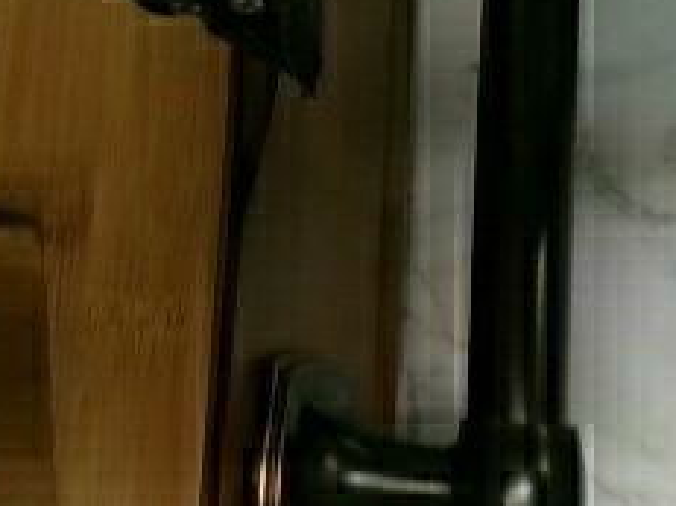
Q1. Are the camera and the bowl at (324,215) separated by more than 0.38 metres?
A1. The camera can't see the bowl from here.

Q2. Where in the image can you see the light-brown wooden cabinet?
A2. (139,299)

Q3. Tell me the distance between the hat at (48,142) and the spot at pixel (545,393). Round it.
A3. I don't see any hat in this image.

